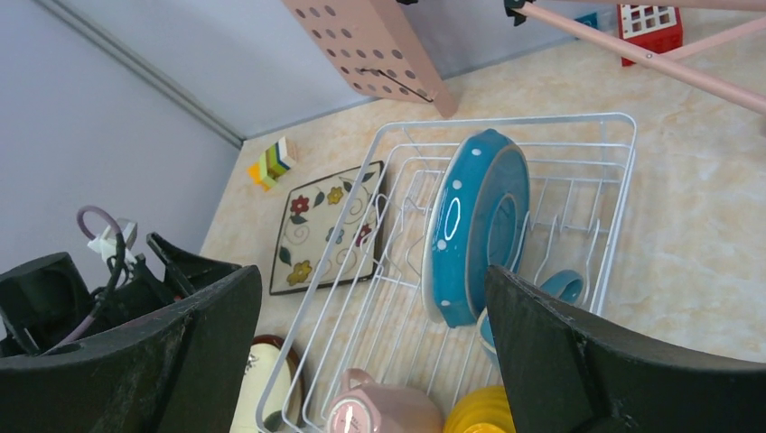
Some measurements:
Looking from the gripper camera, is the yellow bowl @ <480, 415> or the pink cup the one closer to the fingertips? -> the pink cup
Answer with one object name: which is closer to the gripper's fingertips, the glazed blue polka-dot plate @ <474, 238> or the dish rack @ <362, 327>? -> the glazed blue polka-dot plate
